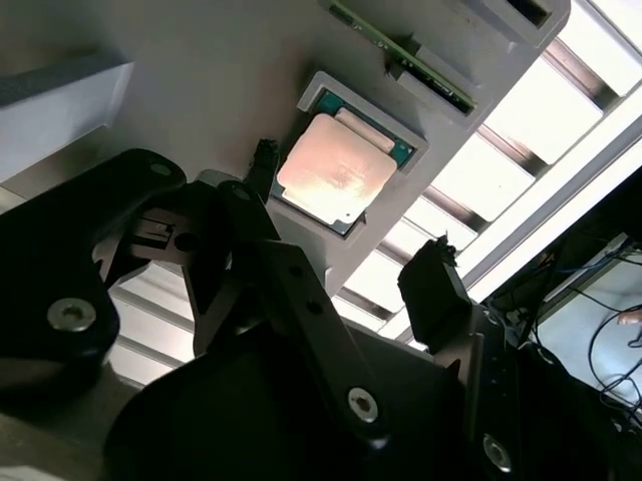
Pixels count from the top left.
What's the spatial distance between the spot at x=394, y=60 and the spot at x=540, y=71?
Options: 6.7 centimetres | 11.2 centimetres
6.7 centimetres
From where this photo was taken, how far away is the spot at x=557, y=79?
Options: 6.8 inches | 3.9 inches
6.8 inches
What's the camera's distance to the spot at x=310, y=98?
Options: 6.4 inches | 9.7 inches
6.4 inches
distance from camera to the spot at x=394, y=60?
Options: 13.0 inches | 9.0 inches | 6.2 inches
6.2 inches
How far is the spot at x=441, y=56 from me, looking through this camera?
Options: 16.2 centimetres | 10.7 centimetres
16.2 centimetres
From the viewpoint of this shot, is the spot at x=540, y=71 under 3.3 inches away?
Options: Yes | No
No
